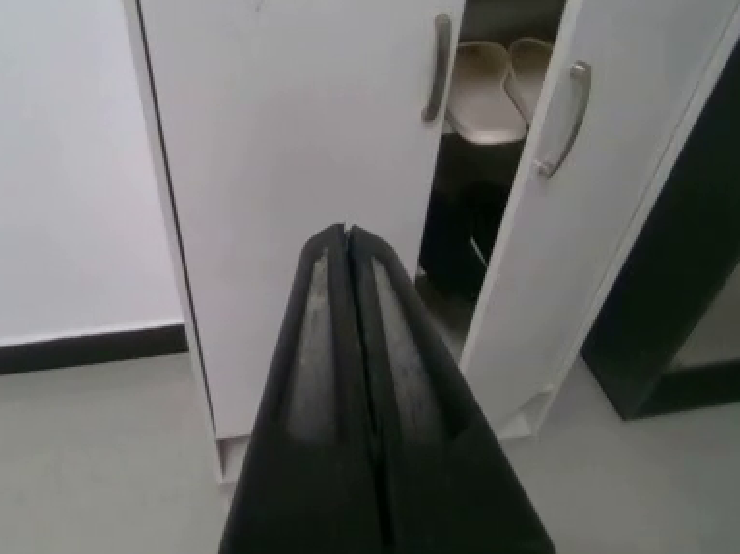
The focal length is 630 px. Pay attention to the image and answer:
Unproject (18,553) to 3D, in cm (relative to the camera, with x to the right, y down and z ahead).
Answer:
(-47.8, 37.6, 81.9)

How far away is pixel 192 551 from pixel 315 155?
60.5 centimetres

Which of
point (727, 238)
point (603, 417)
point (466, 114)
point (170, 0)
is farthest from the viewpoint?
point (603, 417)

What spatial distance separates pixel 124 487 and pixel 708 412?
92.6 centimetres

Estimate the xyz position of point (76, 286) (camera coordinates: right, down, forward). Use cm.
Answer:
(-43.9, 1.3, 91.0)

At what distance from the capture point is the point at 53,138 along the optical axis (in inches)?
29.22

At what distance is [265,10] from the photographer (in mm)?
438

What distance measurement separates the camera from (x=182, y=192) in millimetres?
517

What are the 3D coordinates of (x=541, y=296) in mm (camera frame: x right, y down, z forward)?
(179, 20, 705)

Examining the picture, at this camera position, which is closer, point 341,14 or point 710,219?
point 341,14

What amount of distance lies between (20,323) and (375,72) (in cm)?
73.1

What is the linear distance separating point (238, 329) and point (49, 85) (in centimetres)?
36.3

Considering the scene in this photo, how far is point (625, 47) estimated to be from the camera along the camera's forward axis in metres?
0.49

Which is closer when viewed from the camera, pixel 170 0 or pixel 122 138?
pixel 170 0

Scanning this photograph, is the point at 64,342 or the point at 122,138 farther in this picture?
the point at 64,342

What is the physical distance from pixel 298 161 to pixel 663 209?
0.57m

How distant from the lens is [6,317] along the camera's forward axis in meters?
0.92

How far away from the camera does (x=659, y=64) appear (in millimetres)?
543

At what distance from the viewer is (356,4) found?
45.7cm

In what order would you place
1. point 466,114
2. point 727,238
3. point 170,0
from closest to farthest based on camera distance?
point 170,0 < point 466,114 < point 727,238

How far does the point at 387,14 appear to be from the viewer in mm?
469

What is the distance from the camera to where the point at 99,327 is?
3.202 feet

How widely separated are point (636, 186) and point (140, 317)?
0.72 meters
